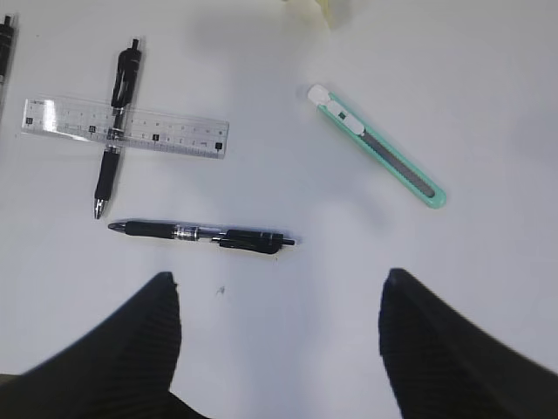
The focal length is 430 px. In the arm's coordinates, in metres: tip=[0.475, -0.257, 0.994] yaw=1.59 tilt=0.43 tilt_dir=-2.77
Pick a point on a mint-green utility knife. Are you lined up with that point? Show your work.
Mint-green utility knife: pixel (419, 183)
Going straight down, the gripper lands at: (314, 219)
Gap right in the image ≈ 0.076 m
Gap up in the image ≈ 0.028 m
Image right, in the arm's axes = (cos(yaw), sin(yaw)) = (cos(1.59), sin(1.59)) = (-0.019, 1.000)
Image up, in the arm's axes = (-sin(yaw), cos(yaw)) = (-1.000, -0.019)
Move = gap right × image right + gap up × image up = 0.076 × (-0.019, 1.000) + 0.028 × (-1.000, -0.019) = (-0.029, 0.075) m
Target = tip + move = (0.475, -0.257) + (-0.029, 0.075) = (0.446, -0.182) m
Distance to move = √((-0.029)² + 0.075²) = 0.080 m
Lined up (within 0.02 m)? 0.080 ≥ 0.02, so no
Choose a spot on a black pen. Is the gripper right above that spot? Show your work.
Black pen: pixel (262, 242)
Going straight down, the gripper lands at: (314, 219)
Gap right in the image ≈ -0.038 m
Gap up in the image ≈ -0.016 m
Image right, in the arm's axes = (cos(yaw), sin(yaw)) = (cos(1.59), sin(1.59)) = (-0.019, 1.000)
Image up, in the arm's axes = (-sin(yaw), cos(yaw)) = (-1.000, -0.019)
Move = gap right × image right + gap up × image up = -0.038 × (-0.019, 1.000) + (-0.016) × (-1.000, -0.019) = (0.017, -0.038) m
Target = tip + move = (0.475, -0.257) + (0.017, -0.038) = (0.492, -0.295) m
Distance to move = √(0.017² + (-0.038)²) = 0.042 m
Lined up (within 0.02 m)? 0.042 ≥ 0.02, so no
